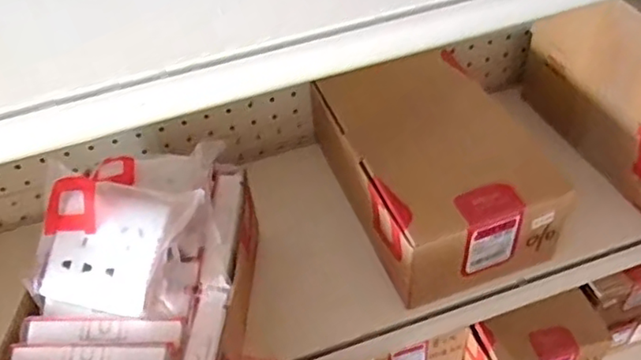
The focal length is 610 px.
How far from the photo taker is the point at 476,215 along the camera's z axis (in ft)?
1.696

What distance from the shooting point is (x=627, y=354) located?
95.8cm

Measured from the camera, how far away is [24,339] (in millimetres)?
473

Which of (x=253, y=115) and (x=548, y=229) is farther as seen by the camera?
(x=253, y=115)

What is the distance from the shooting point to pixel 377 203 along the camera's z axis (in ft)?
1.804

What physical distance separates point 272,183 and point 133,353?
1.016ft

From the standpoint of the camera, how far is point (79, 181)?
49.3 cm

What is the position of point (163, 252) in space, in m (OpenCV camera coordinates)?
(-0.121, 0.056, 0.474)

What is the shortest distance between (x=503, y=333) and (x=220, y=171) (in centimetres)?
43.7

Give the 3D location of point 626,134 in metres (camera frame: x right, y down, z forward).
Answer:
(0.304, -0.045, 0.611)

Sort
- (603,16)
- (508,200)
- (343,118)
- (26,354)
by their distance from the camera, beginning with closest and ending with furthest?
(26,354) < (508,200) < (603,16) < (343,118)

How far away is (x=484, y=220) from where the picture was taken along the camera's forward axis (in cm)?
51.5

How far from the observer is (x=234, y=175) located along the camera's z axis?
1.875 ft

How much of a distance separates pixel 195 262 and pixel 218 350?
8.3cm

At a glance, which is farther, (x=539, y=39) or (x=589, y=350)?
(x=589, y=350)

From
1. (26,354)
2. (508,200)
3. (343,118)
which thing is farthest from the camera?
(343,118)

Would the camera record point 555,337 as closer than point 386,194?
No

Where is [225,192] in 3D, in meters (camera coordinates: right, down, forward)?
(-0.086, 0.011, 0.558)

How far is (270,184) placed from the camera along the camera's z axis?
0.726m

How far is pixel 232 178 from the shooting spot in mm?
569

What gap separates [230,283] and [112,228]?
102 millimetres

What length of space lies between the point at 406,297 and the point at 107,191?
0.276 meters

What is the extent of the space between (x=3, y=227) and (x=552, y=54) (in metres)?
0.632
